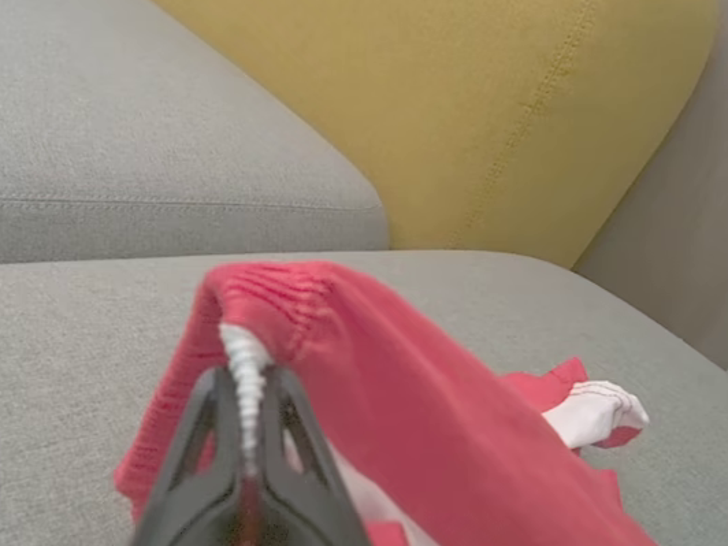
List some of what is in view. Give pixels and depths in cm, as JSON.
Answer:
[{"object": "garment", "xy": [435, 457], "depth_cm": 12.8}, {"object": "yellow backrest", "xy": [409, 18], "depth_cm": 82.2}, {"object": "grey sofa seat", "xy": [11, 86], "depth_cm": 54.5}]

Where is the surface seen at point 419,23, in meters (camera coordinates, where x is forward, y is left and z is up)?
(0.813, -0.059, 0.283)

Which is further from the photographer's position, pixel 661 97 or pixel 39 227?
pixel 661 97

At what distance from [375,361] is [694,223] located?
0.90 meters

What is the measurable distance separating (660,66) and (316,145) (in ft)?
1.24

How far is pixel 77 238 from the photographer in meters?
0.50

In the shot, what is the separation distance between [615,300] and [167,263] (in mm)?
448

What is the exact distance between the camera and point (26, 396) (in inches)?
9.58

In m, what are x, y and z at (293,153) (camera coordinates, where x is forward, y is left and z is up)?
(0.711, 0.075, 0.124)

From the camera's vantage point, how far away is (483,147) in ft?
2.51

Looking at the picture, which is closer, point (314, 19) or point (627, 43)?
point (627, 43)

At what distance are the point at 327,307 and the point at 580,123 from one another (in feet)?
2.36

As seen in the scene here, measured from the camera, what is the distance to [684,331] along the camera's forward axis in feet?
3.05

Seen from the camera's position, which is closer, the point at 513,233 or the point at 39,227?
the point at 39,227

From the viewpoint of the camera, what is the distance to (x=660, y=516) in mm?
362

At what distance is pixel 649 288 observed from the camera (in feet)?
3.13

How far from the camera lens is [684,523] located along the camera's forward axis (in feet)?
1.21

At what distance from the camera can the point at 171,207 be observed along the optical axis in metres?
0.56
